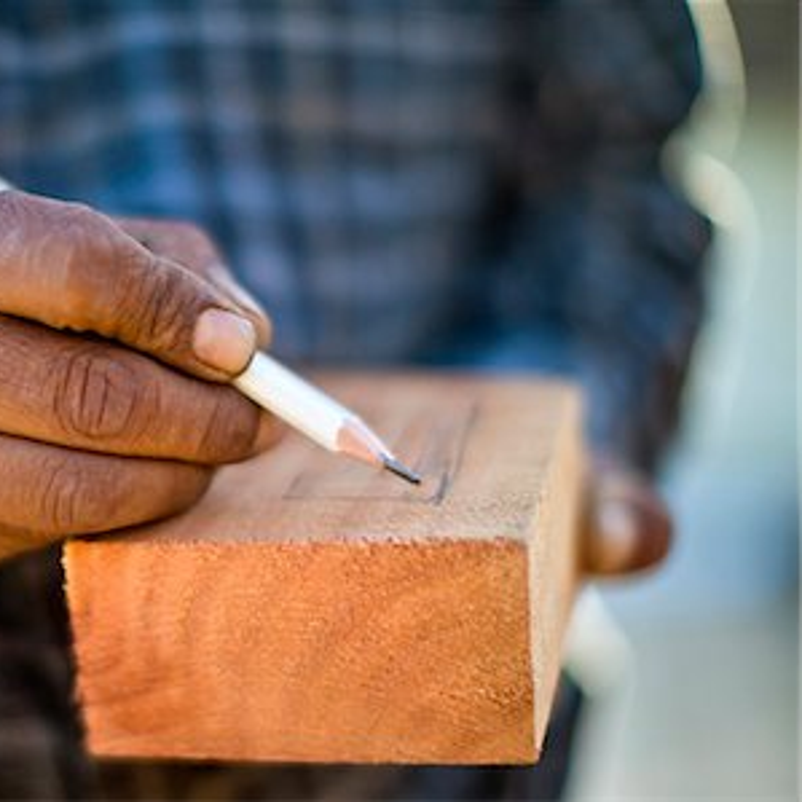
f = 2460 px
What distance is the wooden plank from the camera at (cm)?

48.7 cm.

